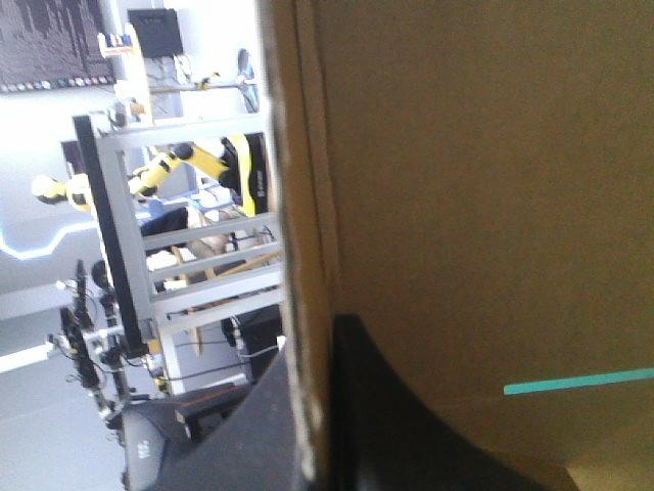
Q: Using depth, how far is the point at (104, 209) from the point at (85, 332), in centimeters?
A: I get 53.8 cm.
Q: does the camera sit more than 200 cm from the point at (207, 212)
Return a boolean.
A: true
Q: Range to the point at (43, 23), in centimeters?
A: Around 381.8 cm.
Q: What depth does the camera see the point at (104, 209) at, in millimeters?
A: 1410 mm.
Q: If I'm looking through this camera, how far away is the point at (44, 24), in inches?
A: I'd say 150.5 in.
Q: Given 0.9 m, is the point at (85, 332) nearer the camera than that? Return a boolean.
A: false
